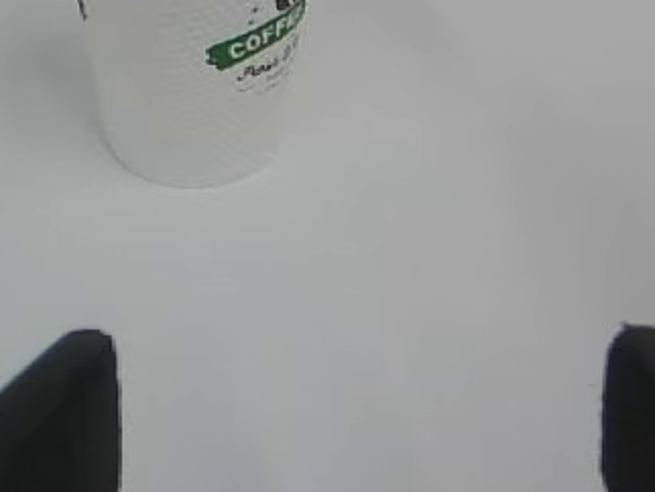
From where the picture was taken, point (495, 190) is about 13.1 in away.
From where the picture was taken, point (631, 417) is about 4.4 in away.
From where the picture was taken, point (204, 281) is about 11.6 in away.
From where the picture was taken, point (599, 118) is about 14.4 in away.
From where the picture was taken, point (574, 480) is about 10.2 in away.
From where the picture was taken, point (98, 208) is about 12.3 in away.
